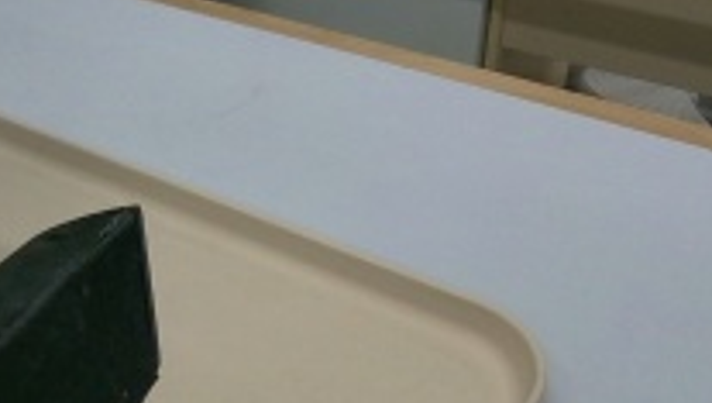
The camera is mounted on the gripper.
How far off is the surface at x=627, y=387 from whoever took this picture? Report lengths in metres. 0.228 metres
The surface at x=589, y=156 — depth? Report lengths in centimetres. 38.2 centimetres
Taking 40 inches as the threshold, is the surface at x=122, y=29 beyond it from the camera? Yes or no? no
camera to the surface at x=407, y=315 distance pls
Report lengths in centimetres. 25.3 centimetres
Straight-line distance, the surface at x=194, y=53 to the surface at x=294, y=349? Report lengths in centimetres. 30.4 centimetres
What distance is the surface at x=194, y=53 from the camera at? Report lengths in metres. 0.494 metres
